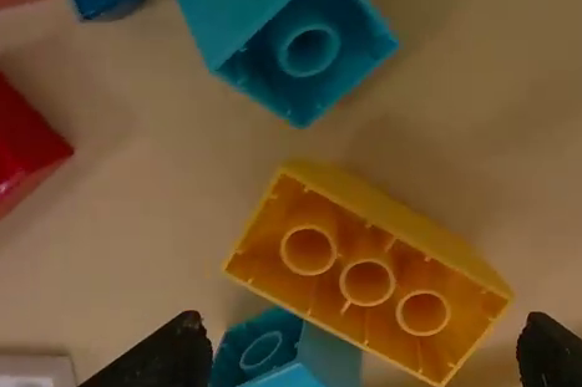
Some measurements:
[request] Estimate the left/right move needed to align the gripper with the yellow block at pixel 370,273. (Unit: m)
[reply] 0.002 m right
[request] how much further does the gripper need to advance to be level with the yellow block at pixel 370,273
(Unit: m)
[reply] about 0.024 m
